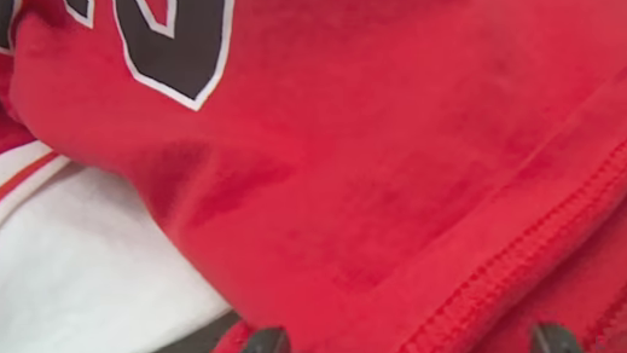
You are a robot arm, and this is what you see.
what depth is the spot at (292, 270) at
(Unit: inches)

Roughly 5.0 in.

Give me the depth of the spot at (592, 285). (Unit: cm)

The spot at (592, 285) sits about 11.3 cm away.

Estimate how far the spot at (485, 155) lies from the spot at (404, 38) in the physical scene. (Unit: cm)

About 3.7 cm apart.

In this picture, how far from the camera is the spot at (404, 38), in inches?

5.7 in or so.

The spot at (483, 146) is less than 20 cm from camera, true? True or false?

true

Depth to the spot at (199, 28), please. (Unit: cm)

17.7 cm from the camera.

